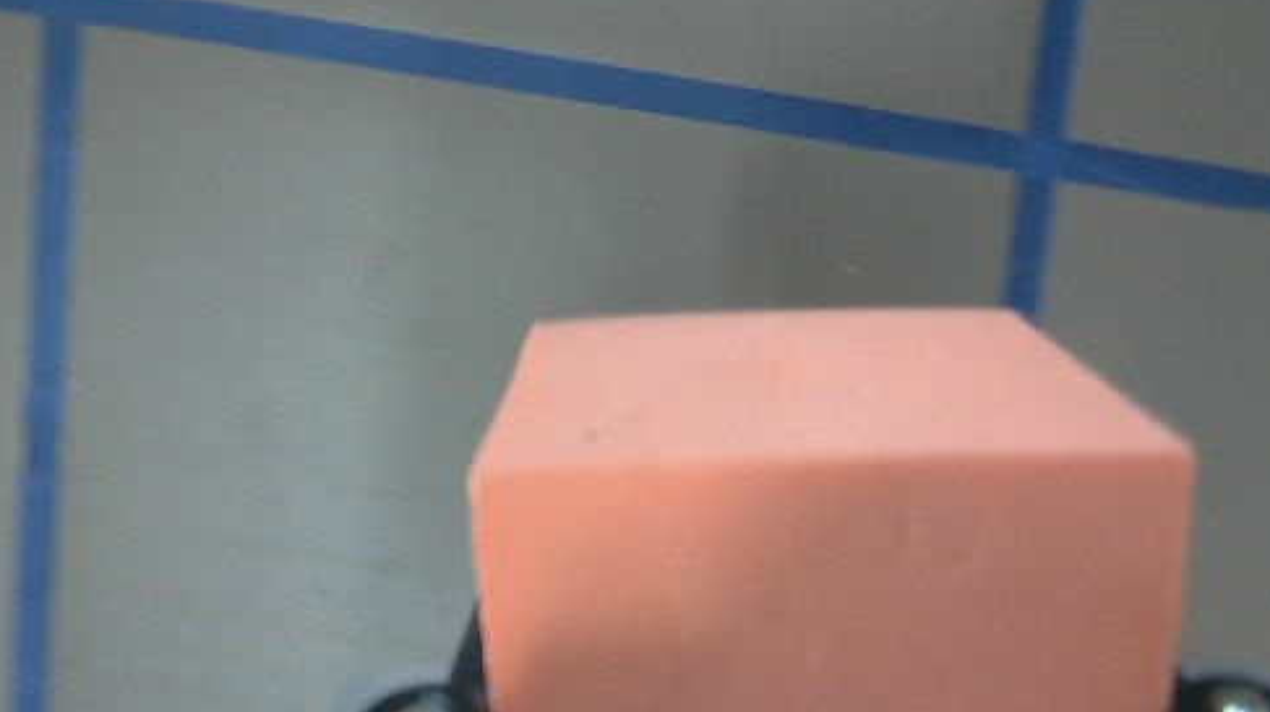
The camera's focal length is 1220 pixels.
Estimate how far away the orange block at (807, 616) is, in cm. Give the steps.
Actual span ≈ 6.2 cm
Endpoints: (483, 616), (1177, 616)
Span in pixels = 1177 − 483 = 694 px
Depth = focal length × actual span / span in pixels = 1220 × 6.2 / 694 = 10.9 cm
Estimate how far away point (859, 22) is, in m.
0.28
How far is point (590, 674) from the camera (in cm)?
10.8
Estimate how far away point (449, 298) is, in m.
0.29
